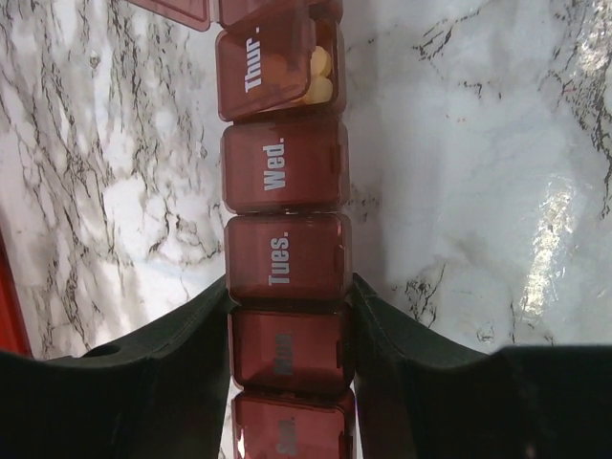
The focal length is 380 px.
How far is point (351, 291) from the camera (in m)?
0.124
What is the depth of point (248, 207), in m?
0.116
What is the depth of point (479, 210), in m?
0.134
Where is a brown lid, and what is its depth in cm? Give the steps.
Pixel: (264, 53)
Endpoints: (250, 20), (278, 104)
Apparent size = sqrt((278 - 250)^2 + (104 - 20)^2) = 89 px
Actual size: about 2.6 cm
Distance = focal length * actual size / apparent size = 380 * 2.6 / 89 = 11.1 cm
